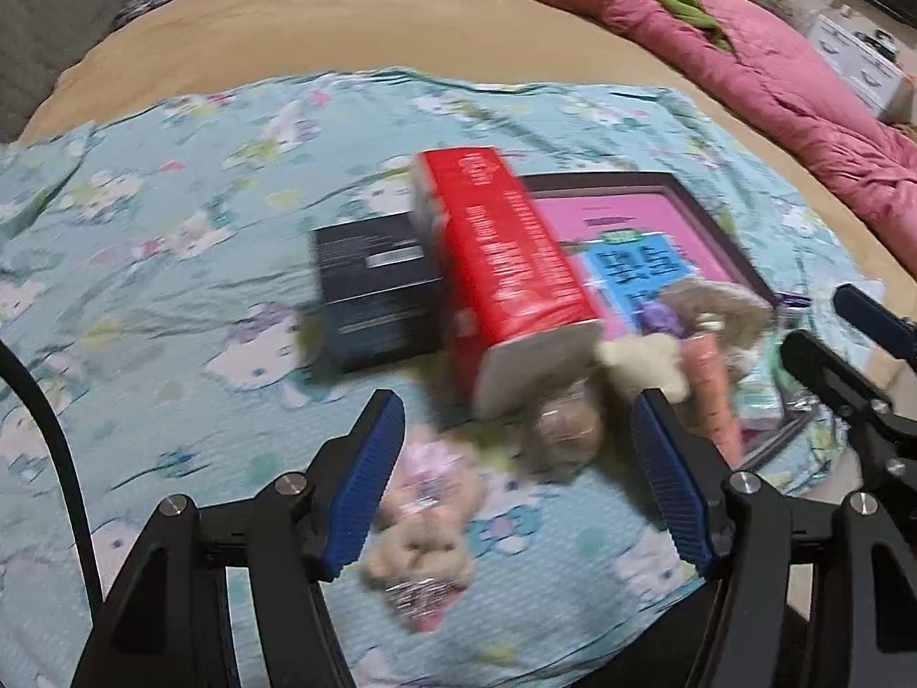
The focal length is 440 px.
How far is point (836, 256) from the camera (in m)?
0.511
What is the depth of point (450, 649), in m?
0.170
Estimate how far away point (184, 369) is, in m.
0.230
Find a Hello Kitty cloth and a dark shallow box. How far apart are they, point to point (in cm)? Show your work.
Hello Kitty cloth: pixel (186, 318), depth ≈ 25.4 cm
Dark shallow box: pixel (378, 279), depth ≈ 25.0 cm
Offset in the image plane ≈ 16.9 cm
Depth offset = 25.4 − 25.0 = 0.4 cm
Total distance = √(offset in the image plane² + depth offset²) = √(16.9² + 0.4²) = 16.9 cm
